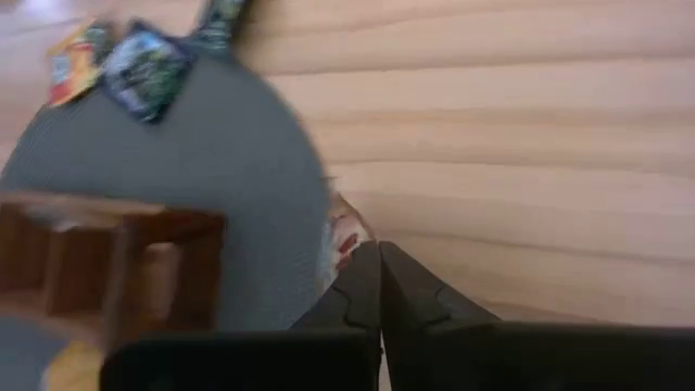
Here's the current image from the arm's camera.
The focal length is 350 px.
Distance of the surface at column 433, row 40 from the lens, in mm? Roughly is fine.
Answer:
188 mm from the camera.
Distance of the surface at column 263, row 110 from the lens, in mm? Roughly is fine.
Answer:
224 mm from the camera.
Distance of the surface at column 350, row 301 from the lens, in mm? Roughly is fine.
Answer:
67 mm from the camera.
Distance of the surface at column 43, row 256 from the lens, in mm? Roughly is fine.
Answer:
263 mm from the camera.
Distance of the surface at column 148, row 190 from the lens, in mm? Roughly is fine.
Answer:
255 mm from the camera.
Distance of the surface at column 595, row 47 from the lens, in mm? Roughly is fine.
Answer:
158 mm from the camera.
